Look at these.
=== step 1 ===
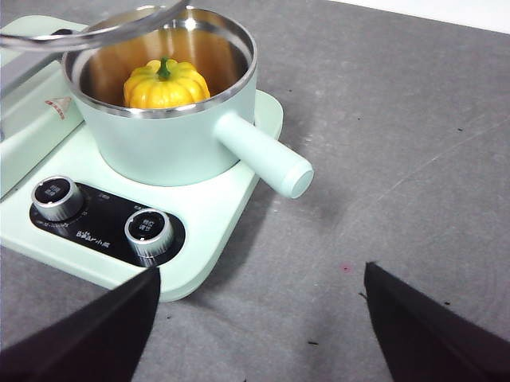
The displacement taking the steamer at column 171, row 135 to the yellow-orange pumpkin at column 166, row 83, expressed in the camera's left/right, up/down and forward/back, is 19 mm to the left, 56 mm up and 55 mm forward.
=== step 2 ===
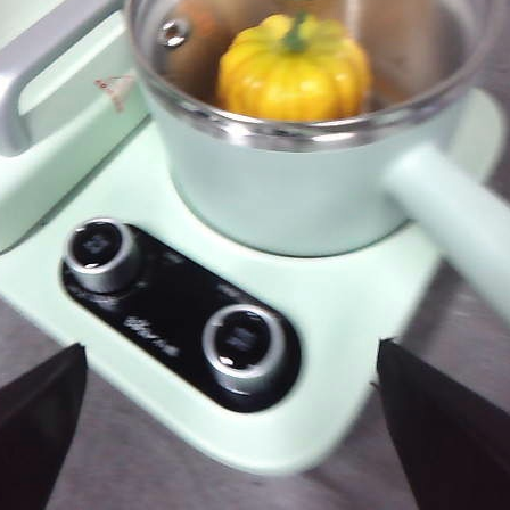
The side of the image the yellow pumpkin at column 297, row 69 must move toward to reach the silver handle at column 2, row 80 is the left.
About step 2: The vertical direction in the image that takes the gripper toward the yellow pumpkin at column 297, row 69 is up.
